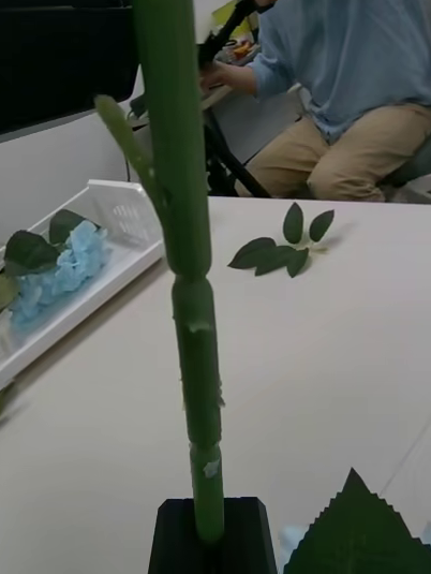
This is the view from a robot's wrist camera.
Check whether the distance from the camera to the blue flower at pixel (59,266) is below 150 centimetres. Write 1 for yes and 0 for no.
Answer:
1
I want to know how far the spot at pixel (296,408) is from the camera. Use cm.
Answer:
35.7 centimetres
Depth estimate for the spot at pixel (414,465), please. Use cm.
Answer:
28.0 centimetres
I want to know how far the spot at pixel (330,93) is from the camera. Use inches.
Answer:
52.2 inches
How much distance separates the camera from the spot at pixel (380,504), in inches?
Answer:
6.8 inches
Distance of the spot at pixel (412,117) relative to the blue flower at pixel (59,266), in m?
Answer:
1.064 metres
